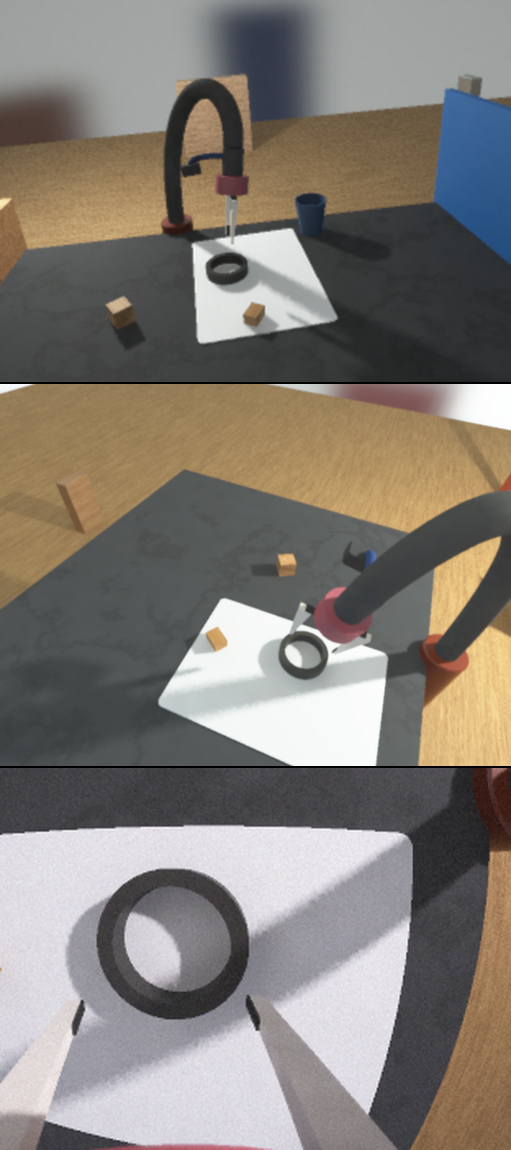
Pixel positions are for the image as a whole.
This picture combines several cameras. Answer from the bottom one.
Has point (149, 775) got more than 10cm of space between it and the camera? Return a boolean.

True

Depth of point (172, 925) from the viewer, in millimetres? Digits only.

235

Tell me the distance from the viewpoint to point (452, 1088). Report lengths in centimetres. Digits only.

124.4

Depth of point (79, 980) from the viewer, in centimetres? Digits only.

24.3

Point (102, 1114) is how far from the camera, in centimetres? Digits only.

27.6

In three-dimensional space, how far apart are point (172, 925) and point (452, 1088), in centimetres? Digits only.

145.1

